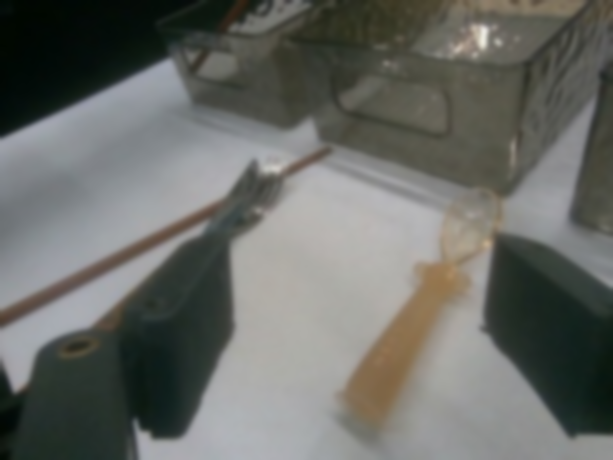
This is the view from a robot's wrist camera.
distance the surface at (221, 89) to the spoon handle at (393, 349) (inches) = 11.2
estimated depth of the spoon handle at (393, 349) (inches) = 6.5
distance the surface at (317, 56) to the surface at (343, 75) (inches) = 0.9
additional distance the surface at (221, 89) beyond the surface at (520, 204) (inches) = 5.7
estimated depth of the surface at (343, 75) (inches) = 9.9
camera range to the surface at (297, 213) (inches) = 10.2
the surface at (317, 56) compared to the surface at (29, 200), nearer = surface at (317, 56)
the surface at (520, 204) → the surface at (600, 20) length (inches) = 4.4
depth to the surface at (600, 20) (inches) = 8.8
